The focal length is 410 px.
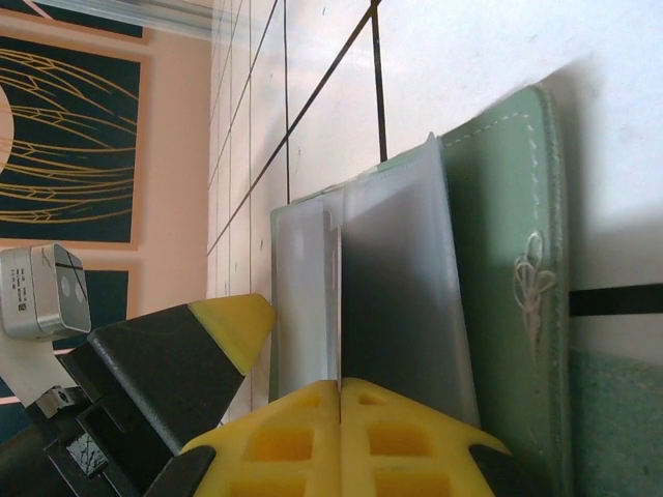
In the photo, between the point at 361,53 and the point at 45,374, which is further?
the point at 45,374

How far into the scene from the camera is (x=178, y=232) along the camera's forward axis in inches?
25.40

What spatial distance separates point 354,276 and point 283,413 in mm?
54

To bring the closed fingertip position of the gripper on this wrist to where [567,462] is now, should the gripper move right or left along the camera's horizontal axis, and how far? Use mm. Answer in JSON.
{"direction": "right", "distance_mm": 34}

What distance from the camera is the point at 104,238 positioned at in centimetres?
61.2

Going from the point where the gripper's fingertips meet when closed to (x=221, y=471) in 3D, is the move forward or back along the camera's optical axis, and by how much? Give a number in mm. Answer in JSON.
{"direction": "back", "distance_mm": 35}

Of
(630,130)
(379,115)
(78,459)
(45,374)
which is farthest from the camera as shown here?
(45,374)

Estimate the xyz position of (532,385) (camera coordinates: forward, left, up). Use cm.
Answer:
(6.7, -3.3, -2.2)

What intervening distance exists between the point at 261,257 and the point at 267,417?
8.09 inches

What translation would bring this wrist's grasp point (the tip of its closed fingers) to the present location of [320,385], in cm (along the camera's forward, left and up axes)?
(-0.8, 0.4, 0.7)

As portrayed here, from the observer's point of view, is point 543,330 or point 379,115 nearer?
point 543,330

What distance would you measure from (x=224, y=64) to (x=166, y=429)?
0.456 metres

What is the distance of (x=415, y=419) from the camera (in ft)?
0.232

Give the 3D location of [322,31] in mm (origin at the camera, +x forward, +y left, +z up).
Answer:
(178, 4, 97)

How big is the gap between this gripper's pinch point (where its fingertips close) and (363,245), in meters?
0.043

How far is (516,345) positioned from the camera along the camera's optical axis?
0.070 meters

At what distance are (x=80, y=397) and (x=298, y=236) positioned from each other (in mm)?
116

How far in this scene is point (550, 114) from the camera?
6.6cm

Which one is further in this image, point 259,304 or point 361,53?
point 259,304

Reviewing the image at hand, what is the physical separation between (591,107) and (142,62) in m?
0.762

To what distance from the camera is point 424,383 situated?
90 mm

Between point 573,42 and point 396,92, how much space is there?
0.057 m

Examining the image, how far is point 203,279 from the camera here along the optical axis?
64.5 centimetres

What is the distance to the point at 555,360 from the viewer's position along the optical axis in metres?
0.063

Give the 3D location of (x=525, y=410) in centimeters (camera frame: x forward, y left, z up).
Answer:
(6.8, -3.2, -2.6)

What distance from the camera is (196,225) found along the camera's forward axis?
653 mm

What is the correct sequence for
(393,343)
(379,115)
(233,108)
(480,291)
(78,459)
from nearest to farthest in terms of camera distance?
1. (480,291)
2. (393,343)
3. (379,115)
4. (78,459)
5. (233,108)
